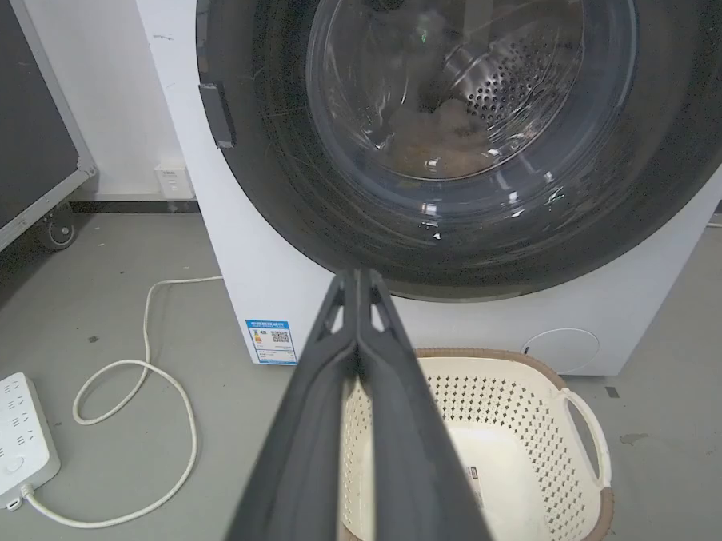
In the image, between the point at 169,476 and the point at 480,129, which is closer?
the point at 480,129

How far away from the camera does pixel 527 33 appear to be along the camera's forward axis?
363 millimetres

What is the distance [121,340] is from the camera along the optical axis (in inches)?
31.55

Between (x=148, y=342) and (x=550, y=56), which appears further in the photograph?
(x=148, y=342)

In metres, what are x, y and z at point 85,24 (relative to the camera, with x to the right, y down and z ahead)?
(-0.646, -0.578, 0.869)

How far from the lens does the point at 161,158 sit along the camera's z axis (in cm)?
108.1

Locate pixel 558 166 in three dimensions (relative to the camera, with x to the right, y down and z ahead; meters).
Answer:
(0.218, -0.114, 0.423)

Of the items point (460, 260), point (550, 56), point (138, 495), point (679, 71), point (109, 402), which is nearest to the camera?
point (679, 71)

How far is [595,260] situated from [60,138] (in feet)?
4.038

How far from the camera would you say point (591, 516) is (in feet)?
1.276

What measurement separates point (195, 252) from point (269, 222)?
65.3cm

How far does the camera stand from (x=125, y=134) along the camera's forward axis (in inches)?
41.11

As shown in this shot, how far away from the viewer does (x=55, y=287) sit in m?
0.953

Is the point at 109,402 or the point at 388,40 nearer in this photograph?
the point at 388,40

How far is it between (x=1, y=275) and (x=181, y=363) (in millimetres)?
692

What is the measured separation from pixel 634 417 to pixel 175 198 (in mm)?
1199

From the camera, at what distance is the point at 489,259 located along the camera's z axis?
446 mm

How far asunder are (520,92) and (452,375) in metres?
0.374

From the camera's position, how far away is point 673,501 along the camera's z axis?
516mm

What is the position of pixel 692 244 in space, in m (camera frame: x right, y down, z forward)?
(0.401, -0.032, 0.458)

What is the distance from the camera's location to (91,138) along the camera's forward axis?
106.0 centimetres

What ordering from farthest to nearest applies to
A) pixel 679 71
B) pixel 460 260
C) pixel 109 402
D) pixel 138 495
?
pixel 109 402
pixel 138 495
pixel 460 260
pixel 679 71

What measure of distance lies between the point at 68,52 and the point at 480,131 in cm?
104.7
